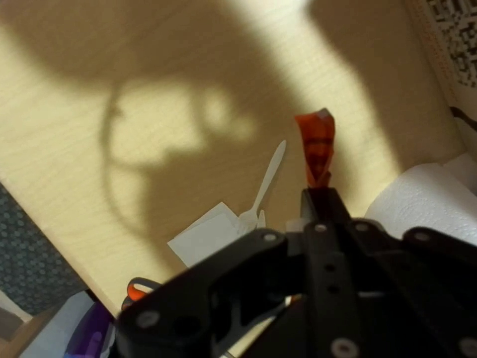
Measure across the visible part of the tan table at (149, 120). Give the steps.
Real size: about 51.3 cm
Edge pixels: (0, 180), (408, 18)
Size in the image = sqrt((408 - 0)^2 + (180 - 18)^2) = 439 px
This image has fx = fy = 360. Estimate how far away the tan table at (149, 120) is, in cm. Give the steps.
Distance = focal length * real size / size in the image = 360 * 51.3 / 439 = 42.1 cm
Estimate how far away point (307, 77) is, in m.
0.394
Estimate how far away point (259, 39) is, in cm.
38.2
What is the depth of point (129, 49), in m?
0.394
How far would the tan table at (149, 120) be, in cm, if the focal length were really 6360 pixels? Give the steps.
Distance = focal length * real size / size in the image = 6360 * 51.3 / 439 = 743.2 cm
